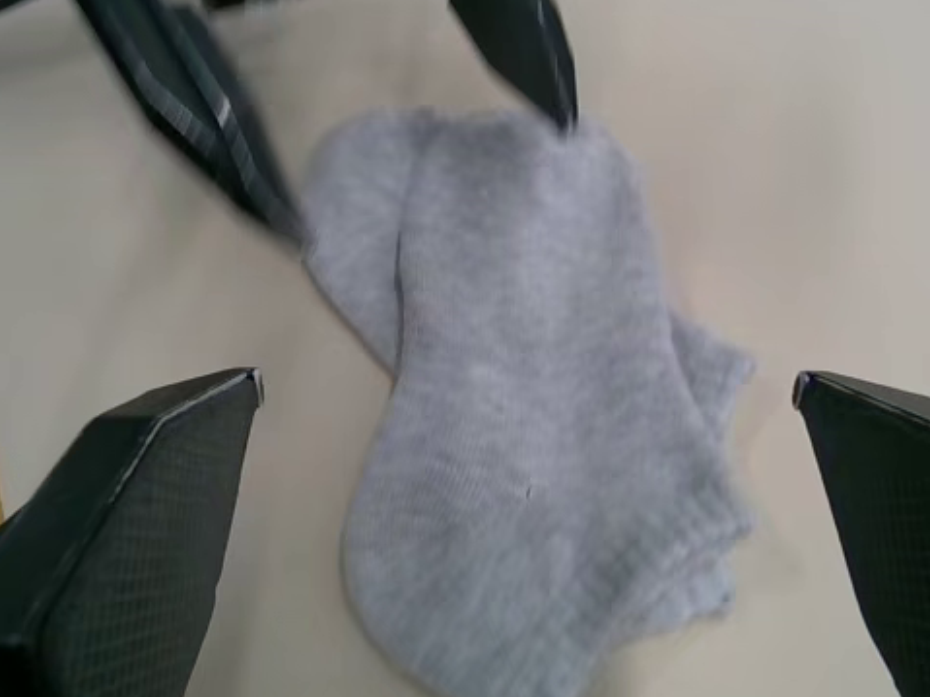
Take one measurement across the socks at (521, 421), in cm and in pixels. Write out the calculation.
Actual size ≈ 9.3 cm
Opposite edges: (373, 439), (735, 396)
Size in the image = sqrt((735 - 373)^2 + (439 - 396)^2) = 365 px
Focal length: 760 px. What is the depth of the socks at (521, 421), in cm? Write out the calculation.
Depth = focal length * actual size / size in the image = 760 * 9.3 / 365 = 19.4 cm
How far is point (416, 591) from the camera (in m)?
0.173
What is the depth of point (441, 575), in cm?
17.4
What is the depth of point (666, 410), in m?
0.189
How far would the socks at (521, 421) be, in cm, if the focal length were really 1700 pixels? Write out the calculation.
Depth = focal length * actual size / size in the image = 1700 * 9.3 / 365 = 43.3 cm
